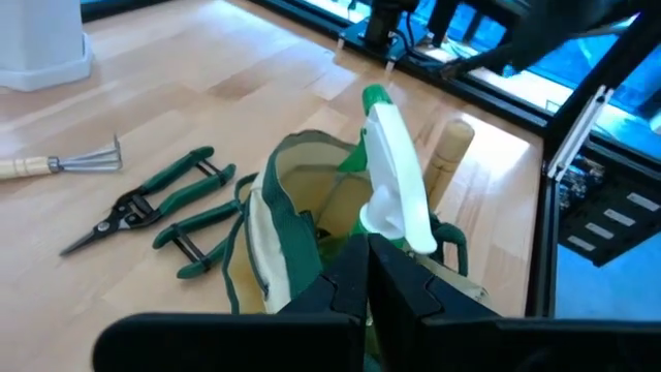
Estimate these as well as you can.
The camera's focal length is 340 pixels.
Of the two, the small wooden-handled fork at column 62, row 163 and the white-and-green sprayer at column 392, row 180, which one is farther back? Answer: the small wooden-handled fork
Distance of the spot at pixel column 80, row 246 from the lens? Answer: approx. 28.2 centimetres
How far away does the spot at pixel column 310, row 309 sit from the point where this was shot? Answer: approx. 6.0 centimetres
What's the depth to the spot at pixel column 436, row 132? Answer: approx. 52.0 centimetres
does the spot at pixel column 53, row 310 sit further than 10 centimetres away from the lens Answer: yes
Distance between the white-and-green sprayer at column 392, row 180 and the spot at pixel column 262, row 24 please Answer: approx. 59.7 centimetres
